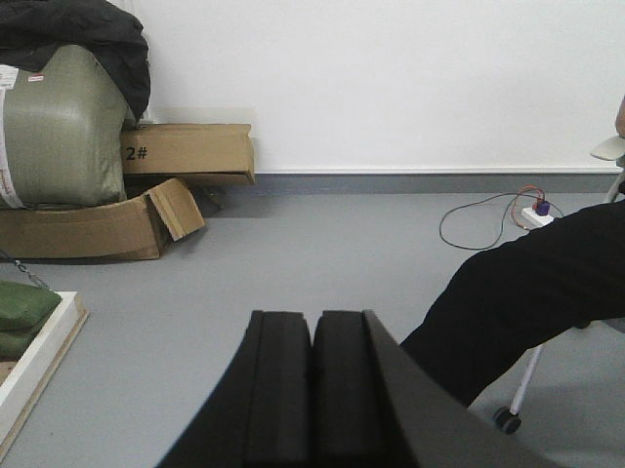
Say how far the surface at <314, 291> is from the surface at <239, 233>. Close to 1.6 feet.
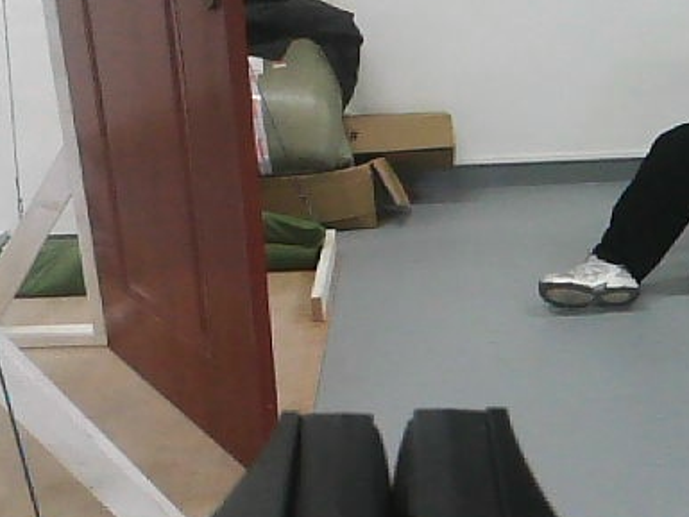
Say how far the surface at <668, 111> is from the surface at <285, 347>. Close to 7.3 feet.
